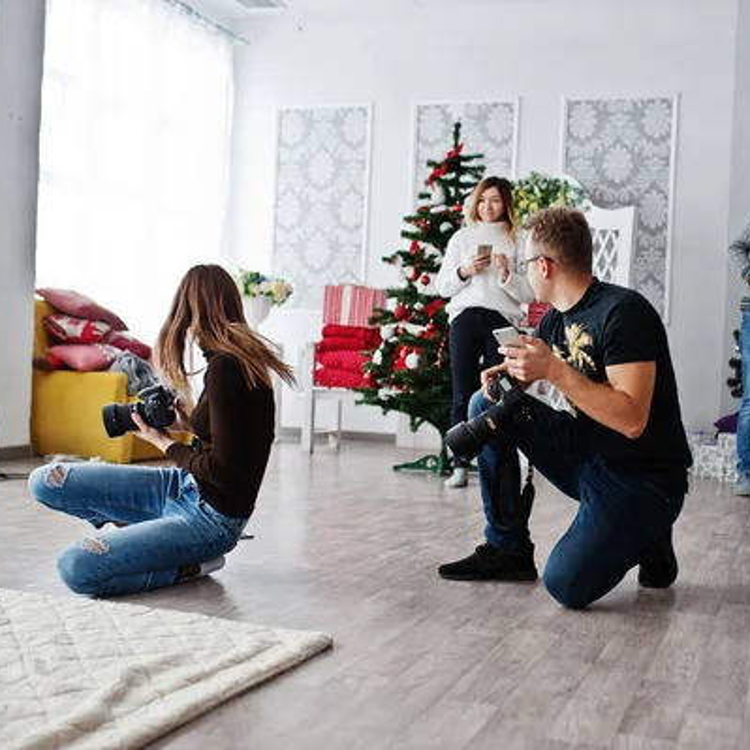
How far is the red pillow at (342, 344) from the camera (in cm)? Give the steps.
Edge pixels: (315, 345), (368, 345)
True span ≈ 33.5 cm
Span in the image = 368 - 315 = 53 px
Focal length ≈ 1050 px
Distance from the camera = focal length * true span / span in the image = 1050 * 33.5 / 53 = 663.7 cm
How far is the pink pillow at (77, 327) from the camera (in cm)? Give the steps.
Edge pixels: (42, 320), (110, 333)
True span ≈ 37.5 cm
Span in the image = sqrt((110 - 42)^2 + (333 - 320)^2) = 69 px
Distance from the camera = focal length * true span / span in the image = 1050 * 37.5 / 69 = 570.7 cm
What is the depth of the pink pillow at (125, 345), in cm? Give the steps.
Edge pixels: (108, 334), (151, 353)
True span ≈ 26.0 cm
Span in the image = sqrt((151 - 108)^2 + (353 - 334)^2) = 47 px
Distance from the camera = focal length * true span / span in the image = 1050 * 26.0 / 47 = 580.9 cm
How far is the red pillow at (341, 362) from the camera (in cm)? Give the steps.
Edge pixels: (315, 355), (365, 363)
True span ≈ 31.7 cm
Span in the image = sqrt((365 - 315)^2 + (363 - 355)^2) = 51 px
Distance from the camera = focal length * true span / span in the image = 1050 * 31.7 / 51 = 652.6 cm
